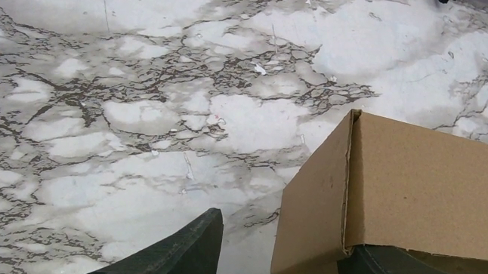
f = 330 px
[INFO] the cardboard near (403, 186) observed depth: 11 cm
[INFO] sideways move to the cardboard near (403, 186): Right by 4 cm
